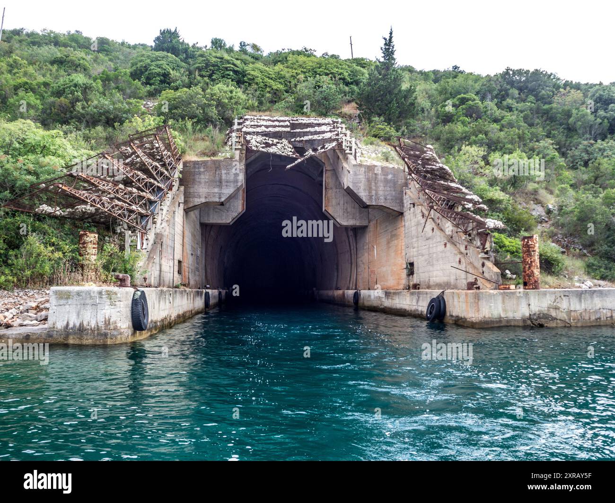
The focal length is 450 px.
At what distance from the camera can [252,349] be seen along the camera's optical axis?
1220 cm

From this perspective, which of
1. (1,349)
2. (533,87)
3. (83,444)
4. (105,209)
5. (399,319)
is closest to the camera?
(83,444)

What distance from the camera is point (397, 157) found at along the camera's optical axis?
26016mm

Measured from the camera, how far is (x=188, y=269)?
22750mm

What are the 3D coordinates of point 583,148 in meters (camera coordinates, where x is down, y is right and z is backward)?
(-8.59, 23.04, -37.28)

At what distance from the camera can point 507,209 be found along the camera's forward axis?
22984 mm

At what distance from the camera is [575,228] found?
77.8ft

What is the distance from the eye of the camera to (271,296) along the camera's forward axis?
50.7m

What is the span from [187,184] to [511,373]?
55.5 ft

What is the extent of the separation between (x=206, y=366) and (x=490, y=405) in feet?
18.9

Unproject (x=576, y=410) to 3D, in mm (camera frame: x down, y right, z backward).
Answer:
(2429, 4104, -6816)

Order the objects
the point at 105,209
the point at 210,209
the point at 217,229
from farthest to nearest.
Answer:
the point at 217,229, the point at 210,209, the point at 105,209

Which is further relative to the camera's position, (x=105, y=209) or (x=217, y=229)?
(x=217, y=229)

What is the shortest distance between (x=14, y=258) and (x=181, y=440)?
1225 cm

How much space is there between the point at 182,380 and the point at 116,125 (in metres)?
22.0

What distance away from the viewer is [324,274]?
38.8 metres

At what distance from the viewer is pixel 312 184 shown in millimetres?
29469

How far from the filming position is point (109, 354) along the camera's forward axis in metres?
10.2

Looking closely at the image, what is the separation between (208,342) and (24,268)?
6520mm

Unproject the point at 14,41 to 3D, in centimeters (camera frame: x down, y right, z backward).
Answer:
(-2580, -3596, -5481)

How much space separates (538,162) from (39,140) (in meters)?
29.1

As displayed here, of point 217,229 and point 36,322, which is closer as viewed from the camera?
point 36,322

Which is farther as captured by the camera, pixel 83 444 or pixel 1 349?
pixel 1 349
